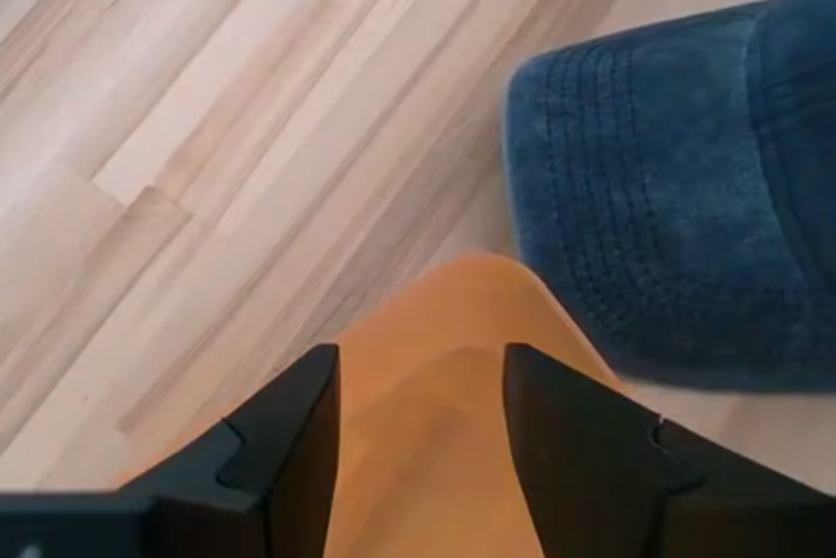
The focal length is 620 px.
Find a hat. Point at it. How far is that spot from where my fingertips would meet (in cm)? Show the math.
Where the fingertips would meet: at (425, 376), depth ≈ 11.0 cm
Hat: at (737, 139), depth ≈ 18.3 cm
Forward = object depth − fingertip depth = 18.3 − 11.0 = 7.3 cm
Right of the fingertips ≈ 10.0 cm
Down from the fingertips ≈ -5.8 cm
Total distance = √(forward² + right² + down²) = √(7.3² + 10.0² + (-5.8)²) = 13.7 cm
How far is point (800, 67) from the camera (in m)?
0.178
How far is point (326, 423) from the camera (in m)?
0.089
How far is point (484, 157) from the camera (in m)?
0.247
